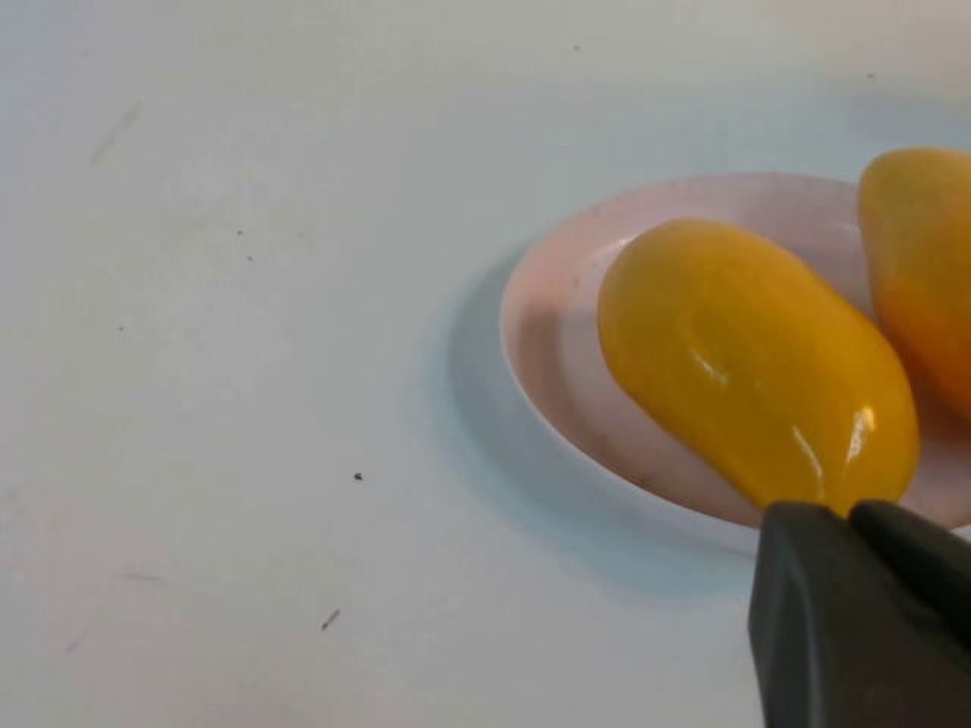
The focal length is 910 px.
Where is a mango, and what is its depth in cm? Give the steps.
Position in the image: (747, 357)
Opposite edges: (622, 252), (905, 489)
Span in pixels = √((905 - 622)² + (489 - 252)²) = 369 px
Physical span ≈ 10.7 cm
Depth = focal length × physical span / span in pixels = 910 × 10.7 / 369 = 26.4 cm
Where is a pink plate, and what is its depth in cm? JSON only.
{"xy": [807, 213], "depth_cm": 36.3}
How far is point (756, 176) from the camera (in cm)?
36.6
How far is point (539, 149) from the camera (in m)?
0.436
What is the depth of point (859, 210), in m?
0.322
